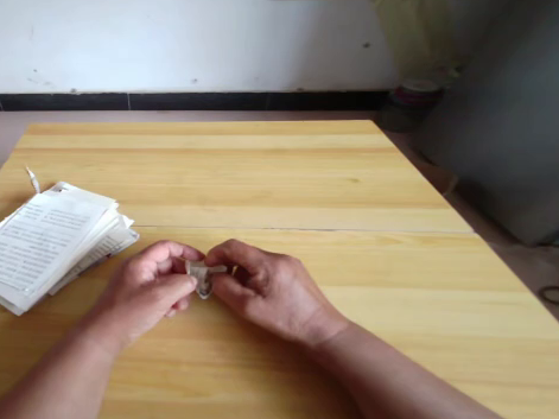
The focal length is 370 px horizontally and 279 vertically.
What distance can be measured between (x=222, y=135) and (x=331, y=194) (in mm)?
209

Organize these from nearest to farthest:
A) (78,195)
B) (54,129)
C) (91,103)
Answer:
(78,195), (54,129), (91,103)

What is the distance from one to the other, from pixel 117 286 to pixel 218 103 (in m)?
1.514

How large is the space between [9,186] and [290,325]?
1.350ft

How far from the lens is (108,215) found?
0.406 metres

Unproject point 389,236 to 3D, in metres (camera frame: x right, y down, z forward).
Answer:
(0.113, 0.037, 0.513)

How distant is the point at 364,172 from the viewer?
1.967 ft

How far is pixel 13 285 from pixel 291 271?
0.255 metres

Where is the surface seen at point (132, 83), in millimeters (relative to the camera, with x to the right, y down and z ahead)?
(-570, -693, 1407)

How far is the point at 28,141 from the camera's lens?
51.8 cm

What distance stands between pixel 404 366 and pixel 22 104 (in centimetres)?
176.6

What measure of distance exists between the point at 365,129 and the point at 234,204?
0.310m

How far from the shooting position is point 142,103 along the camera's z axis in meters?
1.527

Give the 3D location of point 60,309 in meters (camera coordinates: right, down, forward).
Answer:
(-0.207, 0.136, 0.341)

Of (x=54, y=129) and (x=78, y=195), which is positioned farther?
(x=54, y=129)

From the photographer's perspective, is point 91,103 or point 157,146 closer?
point 157,146

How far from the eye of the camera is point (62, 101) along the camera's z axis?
4.641 ft

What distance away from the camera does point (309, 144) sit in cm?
63.2

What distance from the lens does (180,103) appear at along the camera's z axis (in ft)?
5.207

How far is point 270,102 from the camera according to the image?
1.709 meters

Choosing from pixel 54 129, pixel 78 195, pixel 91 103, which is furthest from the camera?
pixel 91 103

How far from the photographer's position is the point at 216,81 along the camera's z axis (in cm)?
154.9

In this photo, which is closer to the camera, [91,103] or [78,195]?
[78,195]
